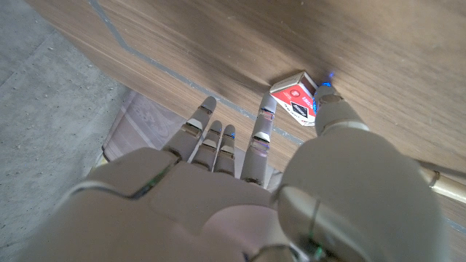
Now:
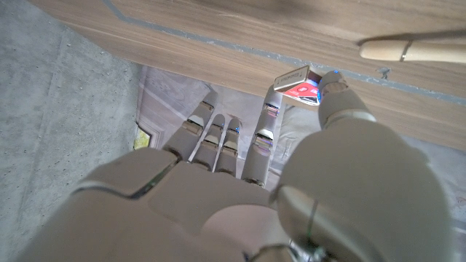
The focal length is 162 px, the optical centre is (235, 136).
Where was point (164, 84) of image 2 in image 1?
[150, 115]
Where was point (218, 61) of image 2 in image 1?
[217, 115]
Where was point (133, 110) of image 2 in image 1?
[104, 131]
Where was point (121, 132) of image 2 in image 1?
[80, 153]
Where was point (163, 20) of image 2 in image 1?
[170, 63]
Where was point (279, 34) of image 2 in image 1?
hidden
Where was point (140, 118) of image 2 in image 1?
[108, 144]
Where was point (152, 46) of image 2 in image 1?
[149, 79]
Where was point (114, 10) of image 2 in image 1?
[117, 37]
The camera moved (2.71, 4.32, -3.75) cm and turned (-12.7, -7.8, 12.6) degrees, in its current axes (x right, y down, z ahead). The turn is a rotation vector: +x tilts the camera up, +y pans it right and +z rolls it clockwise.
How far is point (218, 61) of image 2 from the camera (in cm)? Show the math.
Same point in image 1: (217, 115)
Lens distortion: small, but non-square pixels can throw off triangulation
Estimated depth ≈ 34.1 cm
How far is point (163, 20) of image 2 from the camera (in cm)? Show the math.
Same point in image 1: (170, 63)
Lens distortion: small, but non-square pixels can throw off triangulation
Estimated depth ≈ 24.8 cm
